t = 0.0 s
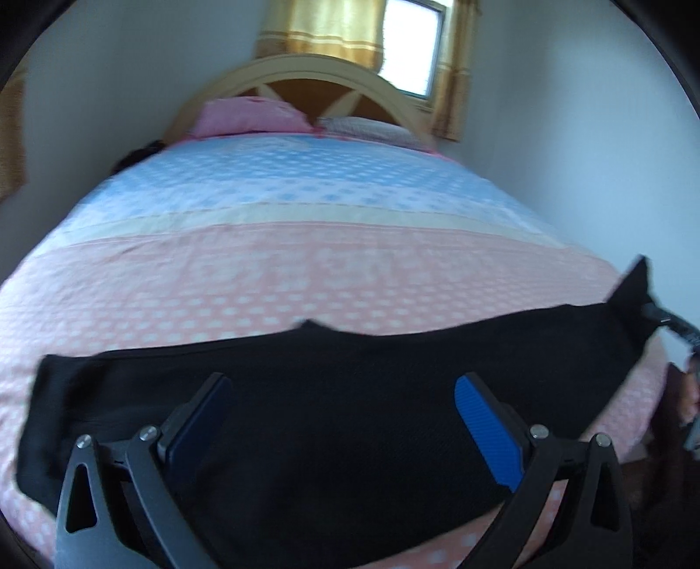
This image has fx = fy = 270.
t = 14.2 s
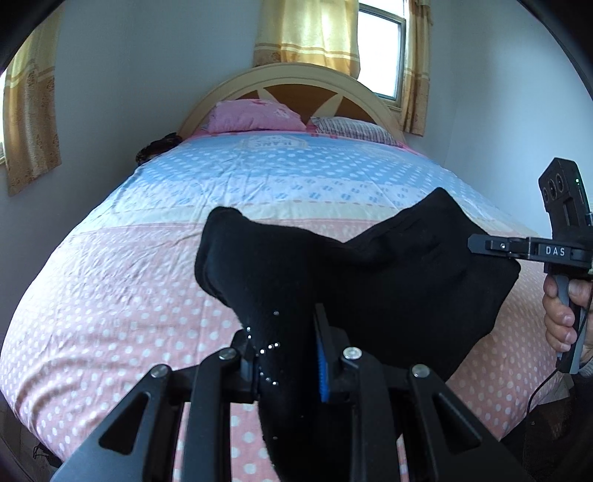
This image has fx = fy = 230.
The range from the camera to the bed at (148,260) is 30.2 cm.
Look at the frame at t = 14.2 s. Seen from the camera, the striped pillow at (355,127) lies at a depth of 138.6 cm.
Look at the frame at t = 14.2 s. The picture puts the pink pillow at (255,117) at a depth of 119.1 cm.
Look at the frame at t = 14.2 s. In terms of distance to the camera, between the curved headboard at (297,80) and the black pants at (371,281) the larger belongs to the curved headboard.
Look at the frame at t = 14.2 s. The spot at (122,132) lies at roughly 128.7 cm from the camera.
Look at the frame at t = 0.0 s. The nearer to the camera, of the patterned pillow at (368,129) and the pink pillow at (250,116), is the pink pillow.
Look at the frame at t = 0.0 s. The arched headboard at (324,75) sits 126.6 cm from the camera.
